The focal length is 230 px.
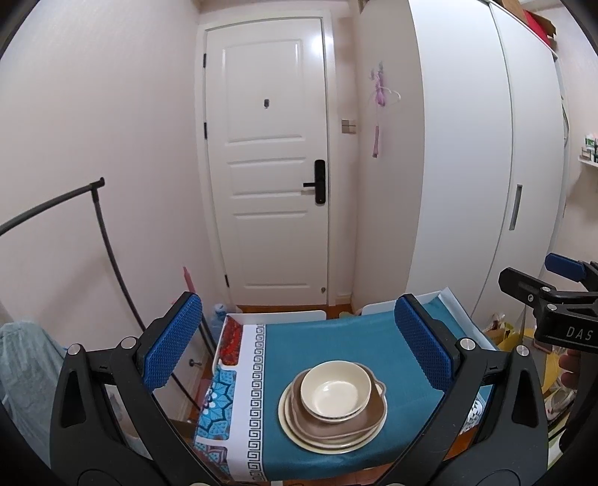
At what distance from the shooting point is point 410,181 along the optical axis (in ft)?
2.306

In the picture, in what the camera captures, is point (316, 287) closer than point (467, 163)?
No

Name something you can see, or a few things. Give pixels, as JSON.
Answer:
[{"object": "plates", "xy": [331, 423]}]

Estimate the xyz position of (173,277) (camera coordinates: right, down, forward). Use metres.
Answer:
(-0.618, 0.170, 1.007)

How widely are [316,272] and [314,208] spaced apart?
0.451 meters

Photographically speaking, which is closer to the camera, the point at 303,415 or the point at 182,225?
the point at 303,415

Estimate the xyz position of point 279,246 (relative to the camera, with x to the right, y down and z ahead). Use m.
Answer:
(-0.120, 0.022, 1.476)

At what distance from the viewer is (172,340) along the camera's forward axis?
0.245ft

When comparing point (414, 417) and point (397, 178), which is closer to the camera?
point (414, 417)

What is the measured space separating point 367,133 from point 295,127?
412mm

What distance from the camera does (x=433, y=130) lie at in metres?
0.550

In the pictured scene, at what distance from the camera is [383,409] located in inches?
12.32

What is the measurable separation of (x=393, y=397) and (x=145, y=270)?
0.946 m

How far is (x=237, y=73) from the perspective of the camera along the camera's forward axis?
102.9 cm

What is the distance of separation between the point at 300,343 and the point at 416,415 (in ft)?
1.128

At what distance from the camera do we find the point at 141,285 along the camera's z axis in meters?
0.746

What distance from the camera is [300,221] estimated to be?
1.416m

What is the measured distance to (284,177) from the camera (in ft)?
4.274
